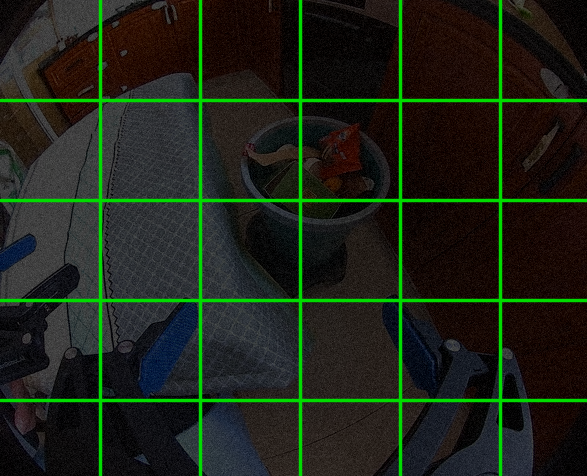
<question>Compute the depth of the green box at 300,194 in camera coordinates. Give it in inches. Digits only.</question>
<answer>12</answer>
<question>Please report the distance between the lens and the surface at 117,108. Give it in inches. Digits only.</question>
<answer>13</answer>
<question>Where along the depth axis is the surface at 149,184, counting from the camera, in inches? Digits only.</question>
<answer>9</answer>
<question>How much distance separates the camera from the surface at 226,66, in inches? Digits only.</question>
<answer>43</answer>
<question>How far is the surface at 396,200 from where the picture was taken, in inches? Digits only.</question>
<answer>22</answer>
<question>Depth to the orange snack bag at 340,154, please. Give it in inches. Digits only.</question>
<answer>14</answer>
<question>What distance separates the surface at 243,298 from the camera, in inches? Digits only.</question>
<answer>8</answer>
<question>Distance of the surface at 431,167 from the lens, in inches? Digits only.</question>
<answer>16</answer>
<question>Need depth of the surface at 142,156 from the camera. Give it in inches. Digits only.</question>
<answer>10</answer>
